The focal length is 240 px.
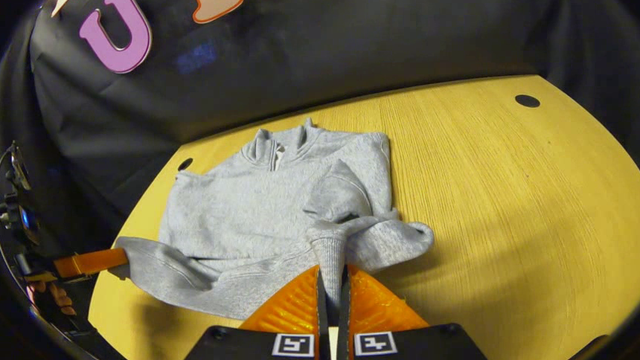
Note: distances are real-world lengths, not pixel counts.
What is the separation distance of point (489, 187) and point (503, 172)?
0.129ft

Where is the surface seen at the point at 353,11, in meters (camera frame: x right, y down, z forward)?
(0.060, -0.378, 0.357)

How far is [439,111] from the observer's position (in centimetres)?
39.0

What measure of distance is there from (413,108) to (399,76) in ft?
0.342

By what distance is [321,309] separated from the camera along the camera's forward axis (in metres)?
0.095

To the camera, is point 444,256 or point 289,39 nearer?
point 444,256

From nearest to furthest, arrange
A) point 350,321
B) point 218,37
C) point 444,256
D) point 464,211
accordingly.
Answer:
1. point 350,321
2. point 444,256
3. point 464,211
4. point 218,37

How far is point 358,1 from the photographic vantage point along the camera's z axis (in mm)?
337

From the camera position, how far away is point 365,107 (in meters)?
0.481

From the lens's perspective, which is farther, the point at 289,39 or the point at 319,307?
the point at 289,39

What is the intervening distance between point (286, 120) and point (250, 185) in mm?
253

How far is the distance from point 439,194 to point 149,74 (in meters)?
0.726

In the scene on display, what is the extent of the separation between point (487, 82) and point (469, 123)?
0.688 ft

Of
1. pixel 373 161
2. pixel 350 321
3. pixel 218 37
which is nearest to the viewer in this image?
pixel 350 321

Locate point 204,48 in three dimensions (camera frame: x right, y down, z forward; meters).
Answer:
(-0.276, -0.341, 0.427)

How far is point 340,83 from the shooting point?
489 millimetres

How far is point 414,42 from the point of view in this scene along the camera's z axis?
0.388 m

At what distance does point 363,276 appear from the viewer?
127 mm

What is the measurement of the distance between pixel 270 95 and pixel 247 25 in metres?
0.203

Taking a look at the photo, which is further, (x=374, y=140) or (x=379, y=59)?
(x=379, y=59)

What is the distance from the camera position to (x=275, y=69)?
1.556 feet

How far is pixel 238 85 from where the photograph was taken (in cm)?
50.8

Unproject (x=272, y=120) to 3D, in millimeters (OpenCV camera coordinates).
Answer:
(-123, -169, 581)
